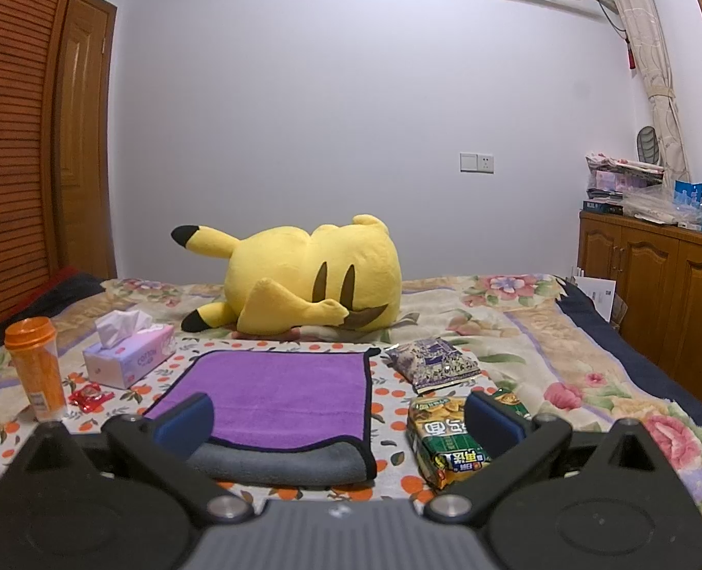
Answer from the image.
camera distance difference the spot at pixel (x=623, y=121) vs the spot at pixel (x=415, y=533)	1.52 meters
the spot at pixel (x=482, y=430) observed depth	0.11 meters
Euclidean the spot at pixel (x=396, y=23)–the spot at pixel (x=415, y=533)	2.05 meters
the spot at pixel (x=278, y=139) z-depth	1.73 meters
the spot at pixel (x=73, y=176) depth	1.48 meters
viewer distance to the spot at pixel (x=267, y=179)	1.78 meters
